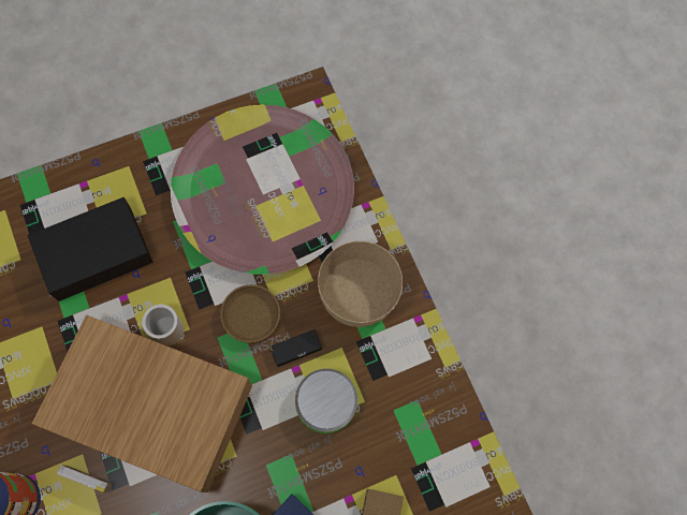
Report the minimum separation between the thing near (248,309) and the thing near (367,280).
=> about 6.0 cm
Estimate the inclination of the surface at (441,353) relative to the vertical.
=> about 90 deg
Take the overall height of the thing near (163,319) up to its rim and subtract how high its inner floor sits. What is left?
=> about 5.5 cm
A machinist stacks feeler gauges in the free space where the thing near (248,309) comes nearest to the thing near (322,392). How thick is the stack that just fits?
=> about 7.8 cm
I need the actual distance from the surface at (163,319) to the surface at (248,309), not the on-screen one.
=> about 12.1 cm
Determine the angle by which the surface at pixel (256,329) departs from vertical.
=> about 89 deg
